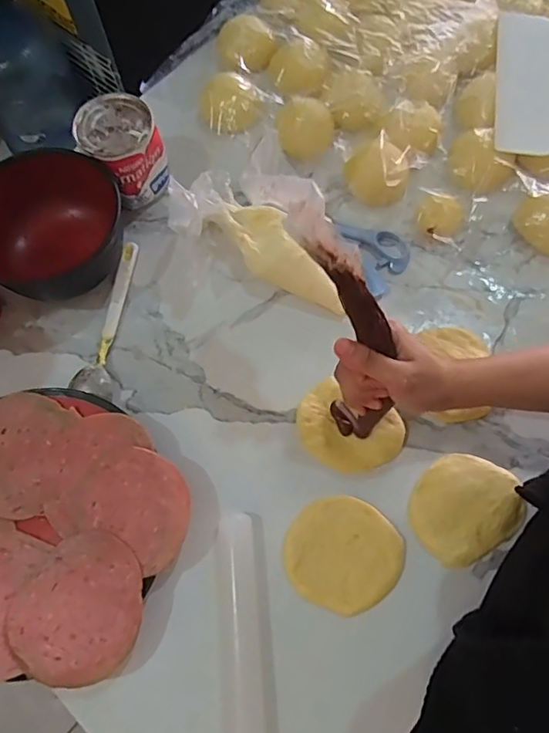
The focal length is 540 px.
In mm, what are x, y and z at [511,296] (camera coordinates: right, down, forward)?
(223, -66, 505)

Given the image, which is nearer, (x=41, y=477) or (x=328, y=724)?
(x=328, y=724)

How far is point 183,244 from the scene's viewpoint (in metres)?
0.538

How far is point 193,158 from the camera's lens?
23.50 inches

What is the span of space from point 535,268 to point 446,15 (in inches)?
11.93

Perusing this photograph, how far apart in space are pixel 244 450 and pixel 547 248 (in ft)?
1.139

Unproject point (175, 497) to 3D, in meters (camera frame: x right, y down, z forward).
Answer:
(-0.078, 0.103, 0.424)

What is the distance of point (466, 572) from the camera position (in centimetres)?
43.0

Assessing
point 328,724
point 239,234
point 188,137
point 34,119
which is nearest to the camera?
point 328,724

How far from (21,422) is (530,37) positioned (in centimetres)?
65.2

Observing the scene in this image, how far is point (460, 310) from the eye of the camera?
20.03 inches

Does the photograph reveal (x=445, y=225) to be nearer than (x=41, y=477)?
No

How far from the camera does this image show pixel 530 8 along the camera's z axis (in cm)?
59.3

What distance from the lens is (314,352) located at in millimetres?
496

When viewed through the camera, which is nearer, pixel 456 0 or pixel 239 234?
pixel 239 234

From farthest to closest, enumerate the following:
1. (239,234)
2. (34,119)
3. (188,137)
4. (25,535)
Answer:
(34,119)
(188,137)
(239,234)
(25,535)

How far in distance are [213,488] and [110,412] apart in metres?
0.108

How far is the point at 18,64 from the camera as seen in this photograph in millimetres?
1355

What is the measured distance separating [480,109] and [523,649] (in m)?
0.500

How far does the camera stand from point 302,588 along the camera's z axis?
0.420 meters

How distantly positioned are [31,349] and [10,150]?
134.8cm

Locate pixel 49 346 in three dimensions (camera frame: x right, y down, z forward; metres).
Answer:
(-0.213, -0.019, 0.509)

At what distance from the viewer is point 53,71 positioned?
1500 millimetres
